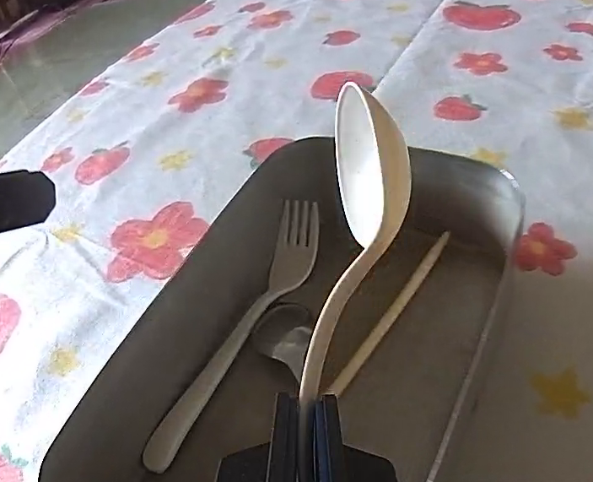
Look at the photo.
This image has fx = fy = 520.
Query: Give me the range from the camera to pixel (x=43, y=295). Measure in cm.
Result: Pixel (x=43, y=295) is at a depth of 29.8 centimeters.
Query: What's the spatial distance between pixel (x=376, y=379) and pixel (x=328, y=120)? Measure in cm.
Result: Straight-line distance, pixel (x=376, y=379) to pixel (x=328, y=120): 21.4 centimeters.
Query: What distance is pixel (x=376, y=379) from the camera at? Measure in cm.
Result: Measured from the camera, pixel (x=376, y=379) is 21.2 centimeters away.
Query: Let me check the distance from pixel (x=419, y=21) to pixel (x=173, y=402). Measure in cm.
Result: The 3D distance between pixel (x=419, y=21) and pixel (x=173, y=402) comes to 43.0 centimeters.
